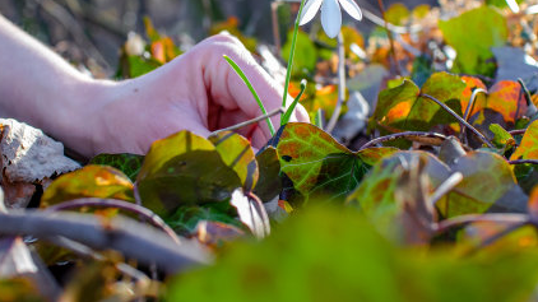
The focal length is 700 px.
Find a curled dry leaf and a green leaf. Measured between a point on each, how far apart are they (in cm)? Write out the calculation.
Curled dry leaf: pixel (12, 157), depth ≈ 35.5 cm
Green leaf: pixel (323, 161), depth ≈ 33.1 cm
Offset across the image ≈ 15.5 cm
Depth offset = 35.5 - 33.1 = 2.4 cm
Total distance = √(offset across the image² + depth offset²) = √(15.5² + 2.4²) = 15.7 cm
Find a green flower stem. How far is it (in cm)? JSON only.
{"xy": [296, 29], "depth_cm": 33.0}
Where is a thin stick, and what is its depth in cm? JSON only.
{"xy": [78, 232], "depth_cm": 22.1}
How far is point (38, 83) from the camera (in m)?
0.495
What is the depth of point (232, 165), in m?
0.302
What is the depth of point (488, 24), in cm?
51.5
